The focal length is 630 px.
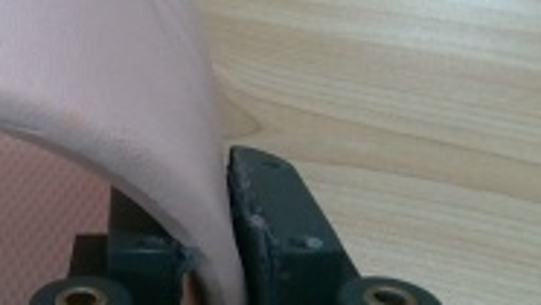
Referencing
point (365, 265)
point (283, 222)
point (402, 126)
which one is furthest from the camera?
point (402, 126)

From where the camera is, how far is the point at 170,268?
0.077 m

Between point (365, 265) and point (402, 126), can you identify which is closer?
point (365, 265)

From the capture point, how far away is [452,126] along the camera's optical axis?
0.211 metres

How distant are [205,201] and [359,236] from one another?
4.60 inches

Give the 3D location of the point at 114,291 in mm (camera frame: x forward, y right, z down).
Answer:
(71, -18, 16)

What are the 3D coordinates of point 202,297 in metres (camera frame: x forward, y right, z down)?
(0.084, -0.009, 0.020)

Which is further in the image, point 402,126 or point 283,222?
point 402,126

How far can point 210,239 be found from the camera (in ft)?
0.267

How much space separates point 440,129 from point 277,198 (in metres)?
0.131

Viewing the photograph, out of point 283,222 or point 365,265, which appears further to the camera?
point 365,265

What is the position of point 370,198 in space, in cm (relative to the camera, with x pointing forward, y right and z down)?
(19.8, 2.9, 1.4)

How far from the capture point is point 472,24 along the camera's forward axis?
0.230 meters

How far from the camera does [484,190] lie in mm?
201

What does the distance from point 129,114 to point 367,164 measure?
0.134 meters

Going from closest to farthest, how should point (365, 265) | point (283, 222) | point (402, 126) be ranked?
1. point (283, 222)
2. point (365, 265)
3. point (402, 126)

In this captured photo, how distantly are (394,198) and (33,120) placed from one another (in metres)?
0.145

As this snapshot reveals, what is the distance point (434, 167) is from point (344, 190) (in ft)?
0.092

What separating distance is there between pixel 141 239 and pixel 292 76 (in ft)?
0.483

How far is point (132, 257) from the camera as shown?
7.5 centimetres

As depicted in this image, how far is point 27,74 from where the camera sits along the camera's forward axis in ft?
0.231

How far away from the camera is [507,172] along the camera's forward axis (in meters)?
0.204

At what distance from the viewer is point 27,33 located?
75mm
